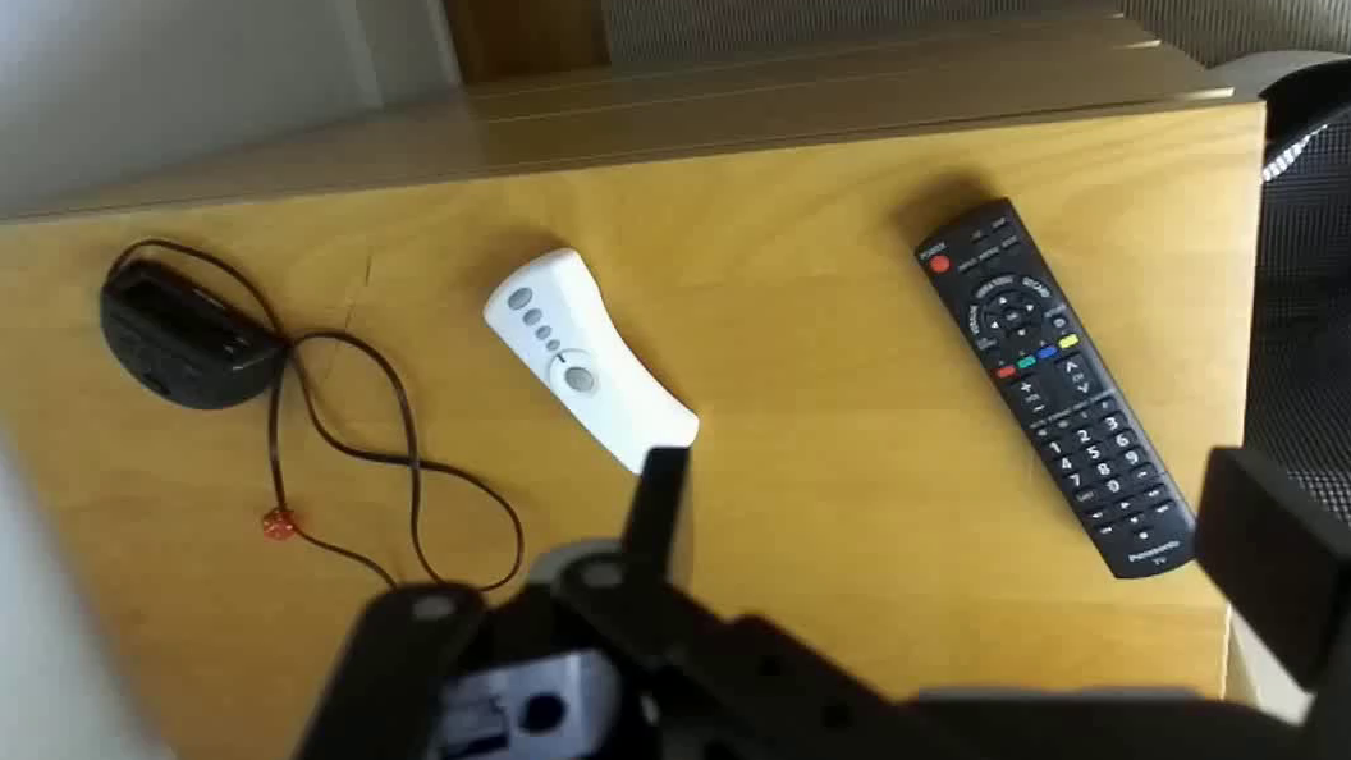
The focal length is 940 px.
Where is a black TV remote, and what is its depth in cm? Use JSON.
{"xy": [1056, 385], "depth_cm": 45.5}
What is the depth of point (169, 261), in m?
0.570
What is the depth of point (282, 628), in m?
0.691
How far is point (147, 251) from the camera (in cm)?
57.1
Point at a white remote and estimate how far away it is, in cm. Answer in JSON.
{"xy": [596, 361], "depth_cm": 49.3}
